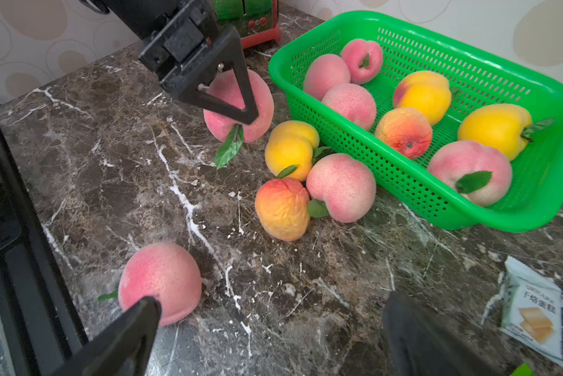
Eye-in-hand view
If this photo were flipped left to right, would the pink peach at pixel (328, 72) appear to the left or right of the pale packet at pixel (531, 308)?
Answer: right
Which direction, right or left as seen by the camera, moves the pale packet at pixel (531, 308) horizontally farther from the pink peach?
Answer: right
